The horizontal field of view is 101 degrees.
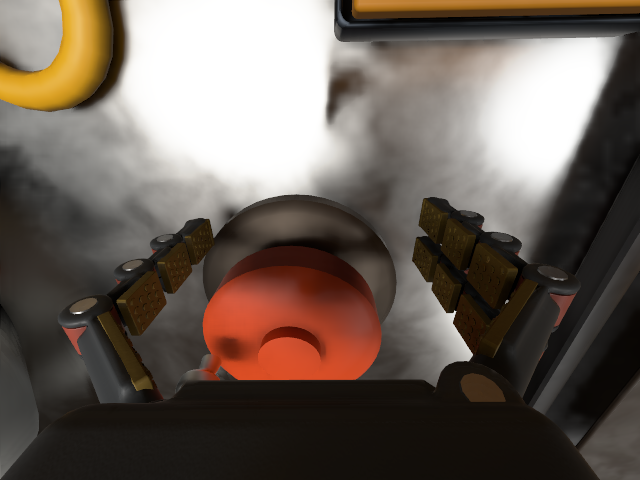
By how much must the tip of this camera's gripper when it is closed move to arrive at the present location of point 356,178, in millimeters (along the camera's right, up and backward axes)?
(28, 36, -9)

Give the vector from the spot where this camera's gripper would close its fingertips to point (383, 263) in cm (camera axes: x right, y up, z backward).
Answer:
(4.8, -2.2, -1.8)

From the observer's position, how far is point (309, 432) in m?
0.042

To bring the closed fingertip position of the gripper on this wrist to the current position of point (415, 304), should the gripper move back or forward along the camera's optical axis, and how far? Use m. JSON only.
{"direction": "forward", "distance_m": 0.057}

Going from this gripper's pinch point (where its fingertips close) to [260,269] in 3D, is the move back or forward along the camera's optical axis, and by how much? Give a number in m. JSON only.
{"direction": "back", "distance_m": 0.028}

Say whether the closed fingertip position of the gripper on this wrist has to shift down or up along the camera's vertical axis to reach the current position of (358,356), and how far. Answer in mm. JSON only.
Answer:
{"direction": "down", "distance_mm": 77}

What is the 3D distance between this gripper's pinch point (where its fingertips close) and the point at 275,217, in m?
0.027

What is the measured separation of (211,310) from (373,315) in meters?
0.093

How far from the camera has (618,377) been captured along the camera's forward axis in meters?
0.257

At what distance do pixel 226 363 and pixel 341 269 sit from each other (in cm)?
9.7

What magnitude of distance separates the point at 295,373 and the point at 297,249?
0.240 feet

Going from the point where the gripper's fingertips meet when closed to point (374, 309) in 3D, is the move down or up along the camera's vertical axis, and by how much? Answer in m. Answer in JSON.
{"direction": "down", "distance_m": 0.046}

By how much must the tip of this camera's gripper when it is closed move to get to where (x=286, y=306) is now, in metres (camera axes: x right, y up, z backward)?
(-0.015, -0.042, 0.023)

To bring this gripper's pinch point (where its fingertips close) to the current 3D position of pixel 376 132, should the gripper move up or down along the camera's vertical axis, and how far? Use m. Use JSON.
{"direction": "up", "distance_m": 0.061}

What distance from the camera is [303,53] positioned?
5.77 inches

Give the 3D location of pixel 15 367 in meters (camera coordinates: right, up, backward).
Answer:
(-0.227, -0.095, -0.198)

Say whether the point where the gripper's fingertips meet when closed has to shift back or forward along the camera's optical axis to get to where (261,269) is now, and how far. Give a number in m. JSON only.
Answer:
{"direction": "back", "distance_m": 0.028}

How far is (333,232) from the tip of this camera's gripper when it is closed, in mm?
14

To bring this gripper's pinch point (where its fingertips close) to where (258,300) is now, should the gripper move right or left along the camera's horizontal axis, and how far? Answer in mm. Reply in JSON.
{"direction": "left", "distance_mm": 30}

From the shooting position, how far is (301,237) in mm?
177
